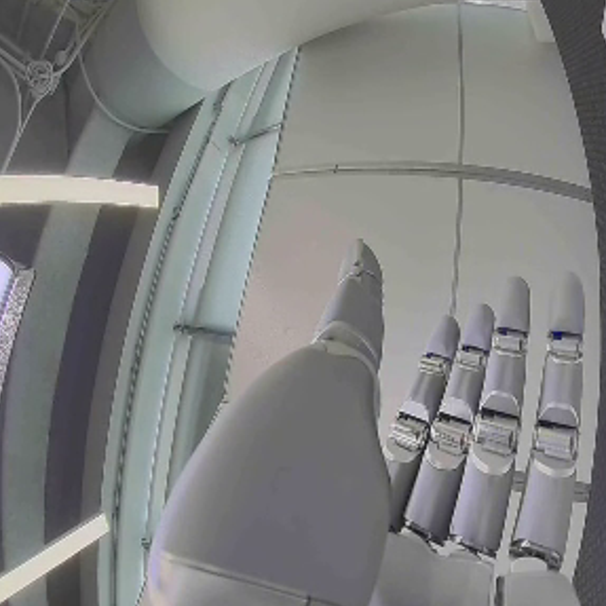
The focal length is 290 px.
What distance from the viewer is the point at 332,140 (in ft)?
4.351

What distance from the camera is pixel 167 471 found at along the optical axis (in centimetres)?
183.1

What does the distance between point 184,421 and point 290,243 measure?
1.474m

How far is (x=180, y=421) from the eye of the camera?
208.3cm

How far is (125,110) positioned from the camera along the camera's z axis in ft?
4.958

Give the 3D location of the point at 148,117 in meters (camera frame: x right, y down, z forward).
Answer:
(-1.016, -0.996, 1.661)

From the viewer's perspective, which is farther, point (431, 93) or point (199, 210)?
point (199, 210)

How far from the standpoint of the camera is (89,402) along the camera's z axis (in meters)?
1.538

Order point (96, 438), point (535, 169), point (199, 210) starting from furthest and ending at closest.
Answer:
1. point (199, 210)
2. point (96, 438)
3. point (535, 169)

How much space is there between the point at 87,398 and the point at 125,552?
0.932 m

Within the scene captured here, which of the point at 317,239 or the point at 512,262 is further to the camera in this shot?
the point at 317,239

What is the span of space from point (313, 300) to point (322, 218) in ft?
0.994

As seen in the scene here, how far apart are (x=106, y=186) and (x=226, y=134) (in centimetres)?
144.9

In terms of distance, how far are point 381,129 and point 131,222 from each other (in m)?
1.594

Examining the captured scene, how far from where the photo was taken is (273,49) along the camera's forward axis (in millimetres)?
1359

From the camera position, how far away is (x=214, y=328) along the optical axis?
6.865 ft

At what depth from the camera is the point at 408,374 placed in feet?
2.875

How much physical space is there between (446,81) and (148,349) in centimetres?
222.7

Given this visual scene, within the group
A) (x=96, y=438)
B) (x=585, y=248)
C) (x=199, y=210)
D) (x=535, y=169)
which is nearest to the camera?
(x=585, y=248)

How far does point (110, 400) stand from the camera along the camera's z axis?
1485 millimetres

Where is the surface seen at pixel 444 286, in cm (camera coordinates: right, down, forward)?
(47.7, -5.8, 90.4)

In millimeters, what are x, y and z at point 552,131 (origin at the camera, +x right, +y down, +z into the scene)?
(946, -605, 814)

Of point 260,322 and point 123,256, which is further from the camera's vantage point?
point 123,256
